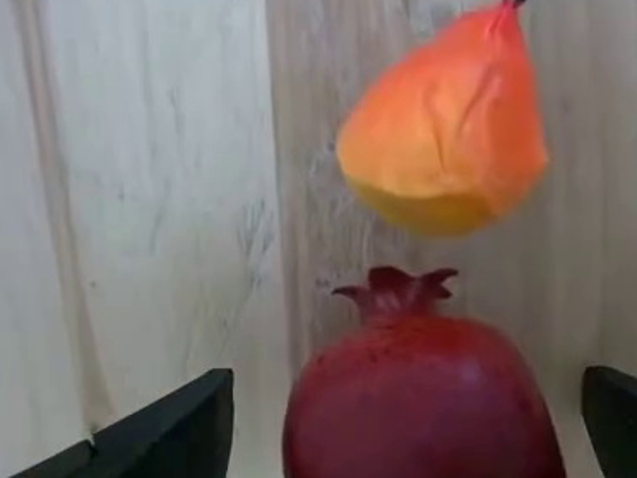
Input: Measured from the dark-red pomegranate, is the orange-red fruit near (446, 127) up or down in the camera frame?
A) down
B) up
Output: B)
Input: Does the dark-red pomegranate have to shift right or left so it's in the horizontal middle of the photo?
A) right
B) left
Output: B)
